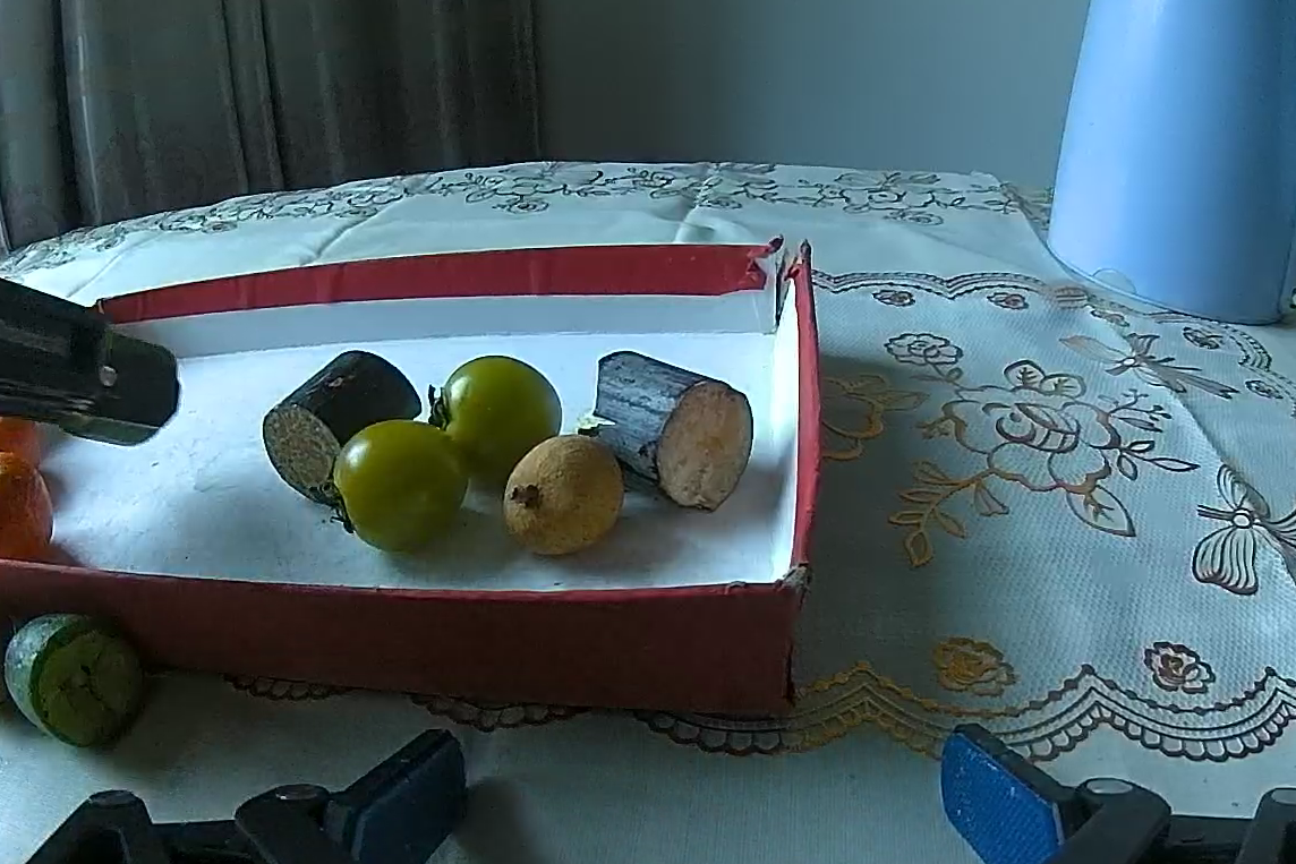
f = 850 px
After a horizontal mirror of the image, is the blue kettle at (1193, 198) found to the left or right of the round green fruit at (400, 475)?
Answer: Left
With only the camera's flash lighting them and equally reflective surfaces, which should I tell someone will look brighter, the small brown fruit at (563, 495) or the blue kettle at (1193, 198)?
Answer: The small brown fruit
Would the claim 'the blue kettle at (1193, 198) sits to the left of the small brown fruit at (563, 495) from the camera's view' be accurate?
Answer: No
